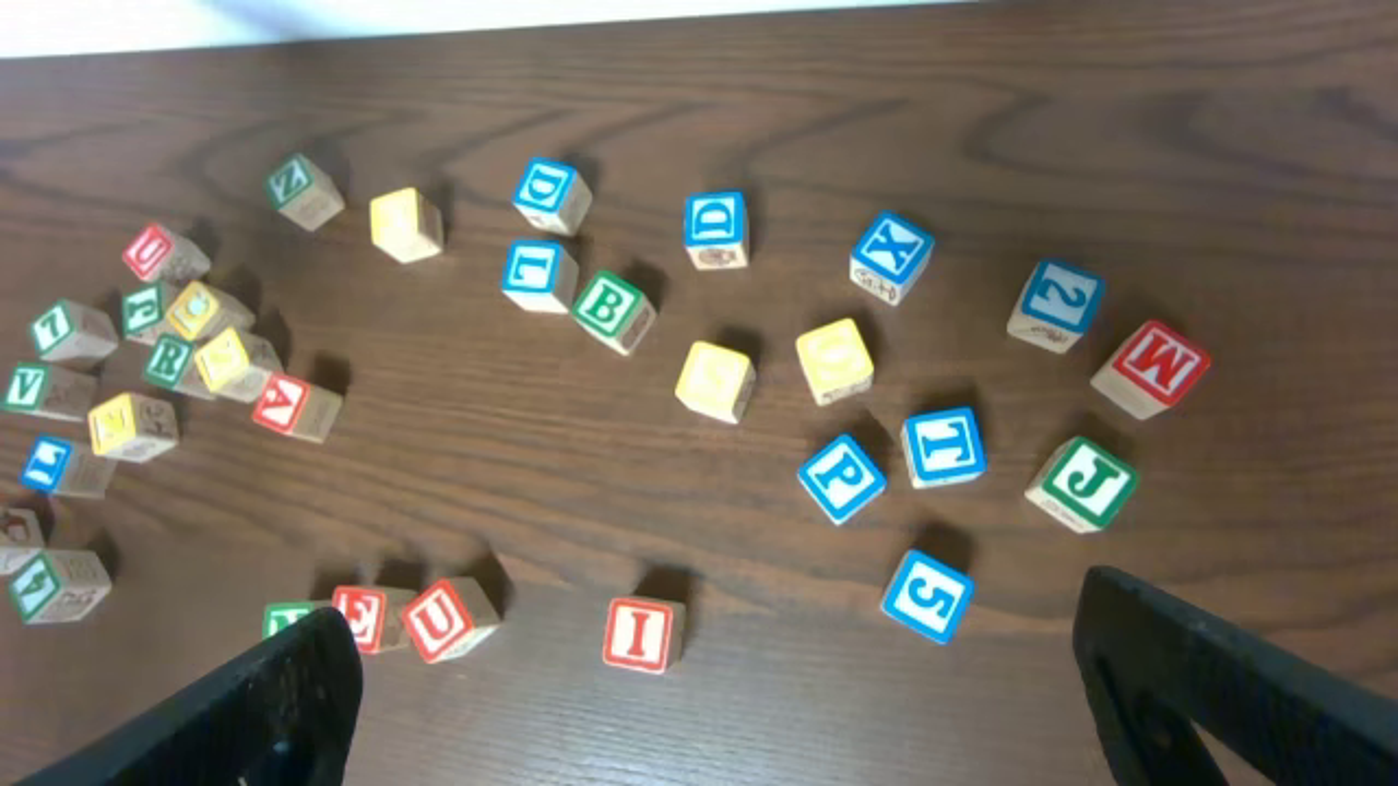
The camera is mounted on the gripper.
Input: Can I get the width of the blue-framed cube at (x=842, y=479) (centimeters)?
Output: 3.2
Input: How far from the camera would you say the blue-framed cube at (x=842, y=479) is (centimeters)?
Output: 32.4
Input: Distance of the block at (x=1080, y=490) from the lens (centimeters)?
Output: 30.3
